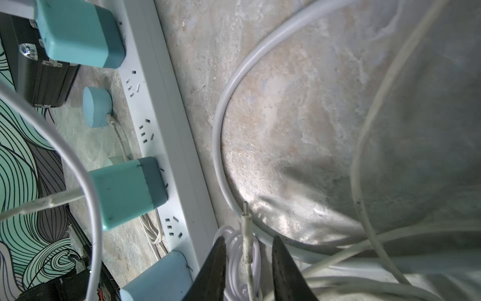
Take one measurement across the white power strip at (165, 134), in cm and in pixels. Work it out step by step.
Actual span ≈ 5.1 cm
Edges: (138, 142), (190, 128)
Apparent span = √((190 − 138)² + (142 − 128)²) = 54 px
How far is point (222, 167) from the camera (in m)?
0.149
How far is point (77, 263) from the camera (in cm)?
49.7
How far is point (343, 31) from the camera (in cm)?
8.9
